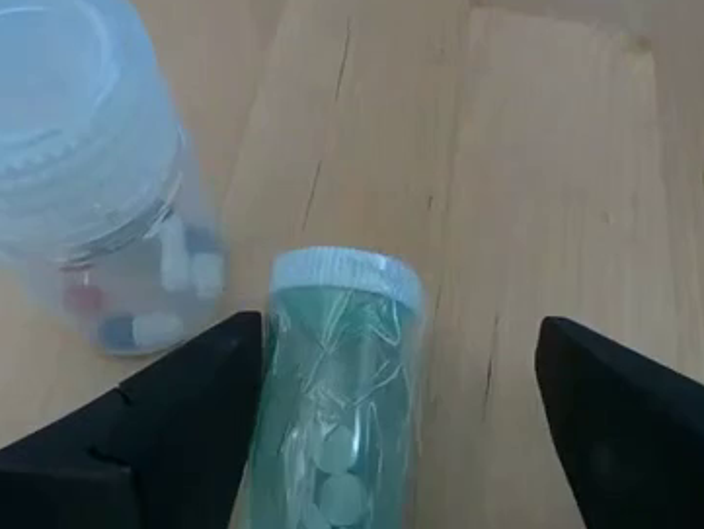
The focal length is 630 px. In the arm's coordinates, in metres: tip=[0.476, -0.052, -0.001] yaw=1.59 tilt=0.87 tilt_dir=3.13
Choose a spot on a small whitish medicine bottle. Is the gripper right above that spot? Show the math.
Small whitish medicine bottle: at (20, 92)
Where the gripper would land: (403, 347)
Error right in the image ≈ -0.047 m
Error up in the image ≈ 0.010 m
Image right, in the arm's axes = (cos(yaw), sin(yaw)) = (cos(1.59), sin(1.59)) = (-0.019, 1.000)
Image up, in the arm's axes = (-sin(yaw), cos(yaw)) = (-1.000, -0.019)
Move = error right × image right + error up × image up = -0.047 × (-0.019, 1.000) + 0.010 × (-1.000, -0.019) = (-0.009, -0.047) m
New position = tip + move = (0.476, -0.052) + (-0.009, -0.047) = (0.467, -0.099) m
Length of the move = √((-0.009)² + (-0.047)²) = 0.048 m
Lined up (within 0.02 m)? 0.048 ≥ 0.02, so no
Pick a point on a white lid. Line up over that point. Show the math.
White lid: at (346, 268)
Where the gripper would land: (403, 347)
Error right in the image ≈ -0.011 m
Error up in the image ≈ 0.008 m
Image right, in the arm's axes = (cos(yaw), sin(yaw)) = (cos(1.59), sin(1.59)) = (-0.019, 1.000)
Image up, in the arm's axes = (-sin(yaw), cos(yaw)) = (-1.000, -0.019)
Move = error right × image right + error up × image up = -0.011 × (-0.019, 1.000) + 0.008 × (-1.000, -0.019) = (-0.008, -0.011) m
New position = tip + move = (0.476, -0.052) + (-0.008, -0.011) = (0.468, -0.063) m
Length of the move = √((-0.008)² + (-0.011)²) = 0.014 m
Already lined up (within 0.02 m)? 0.014 < 0.02, so yes
